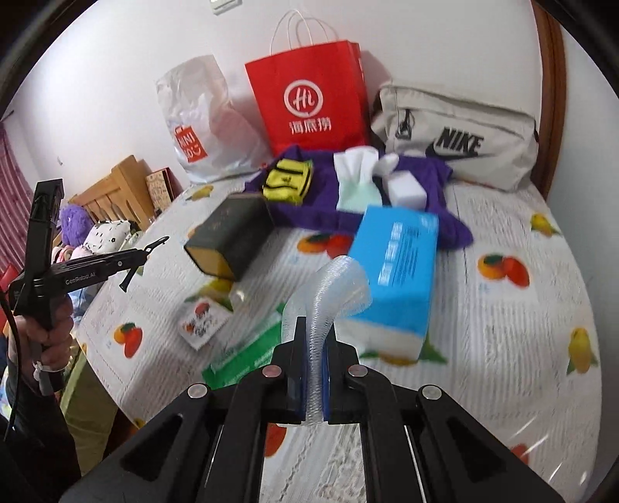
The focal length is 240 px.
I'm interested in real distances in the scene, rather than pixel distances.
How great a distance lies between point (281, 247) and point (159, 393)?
263mm

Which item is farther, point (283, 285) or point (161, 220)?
point (161, 220)

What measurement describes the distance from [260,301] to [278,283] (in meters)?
0.034

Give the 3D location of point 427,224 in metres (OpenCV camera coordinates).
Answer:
(0.121, -0.041, 0.233)

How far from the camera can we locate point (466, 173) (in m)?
0.363

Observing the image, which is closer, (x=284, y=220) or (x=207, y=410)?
(x=207, y=410)

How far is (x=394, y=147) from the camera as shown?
414 millimetres

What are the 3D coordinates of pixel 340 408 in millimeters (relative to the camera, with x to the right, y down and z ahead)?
(8, 45, 64)

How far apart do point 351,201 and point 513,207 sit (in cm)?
30.6

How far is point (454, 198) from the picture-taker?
34.7 centimetres

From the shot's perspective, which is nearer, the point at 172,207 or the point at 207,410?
the point at 207,410

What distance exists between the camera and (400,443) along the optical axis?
43mm

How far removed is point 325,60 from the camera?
1.105 feet

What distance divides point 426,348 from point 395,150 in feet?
1.237

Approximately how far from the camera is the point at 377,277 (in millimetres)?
202

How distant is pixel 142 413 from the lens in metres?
0.191

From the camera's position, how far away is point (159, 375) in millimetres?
228
